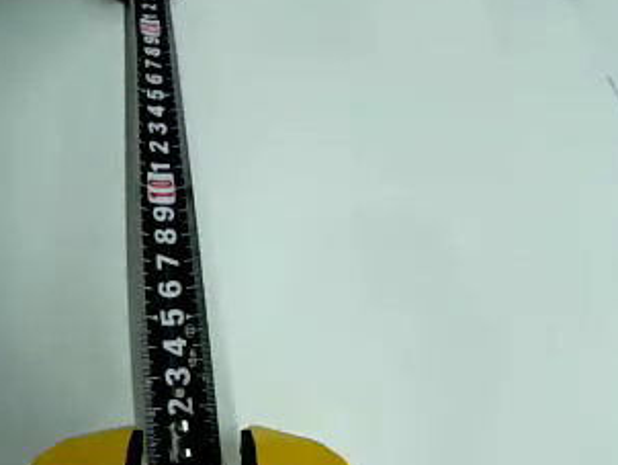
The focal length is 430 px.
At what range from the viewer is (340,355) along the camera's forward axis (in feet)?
0.52

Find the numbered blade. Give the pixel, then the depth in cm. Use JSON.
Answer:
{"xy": [160, 187], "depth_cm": 16.2}

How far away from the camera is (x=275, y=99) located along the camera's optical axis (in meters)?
0.20

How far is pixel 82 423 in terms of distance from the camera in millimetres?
124

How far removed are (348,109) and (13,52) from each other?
0.18 metres

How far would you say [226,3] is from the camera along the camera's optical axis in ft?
0.73

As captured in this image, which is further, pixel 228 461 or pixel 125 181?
pixel 125 181

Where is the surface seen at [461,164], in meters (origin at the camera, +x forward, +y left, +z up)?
(0.210, -0.079, 0.032)

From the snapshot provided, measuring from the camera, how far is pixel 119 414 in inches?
5.07

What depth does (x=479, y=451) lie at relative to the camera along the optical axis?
6.15 inches

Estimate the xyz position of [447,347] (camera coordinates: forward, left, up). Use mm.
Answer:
(170, -59, -46)

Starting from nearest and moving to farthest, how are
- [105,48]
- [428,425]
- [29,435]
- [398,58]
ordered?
[29,435] → [428,425] → [105,48] → [398,58]

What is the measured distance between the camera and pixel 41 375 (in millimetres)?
126

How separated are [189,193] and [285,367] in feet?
0.25

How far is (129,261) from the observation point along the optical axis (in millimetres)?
149

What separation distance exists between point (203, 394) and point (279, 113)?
0.13 m

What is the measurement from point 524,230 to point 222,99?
16.4cm

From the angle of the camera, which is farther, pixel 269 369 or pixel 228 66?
pixel 228 66
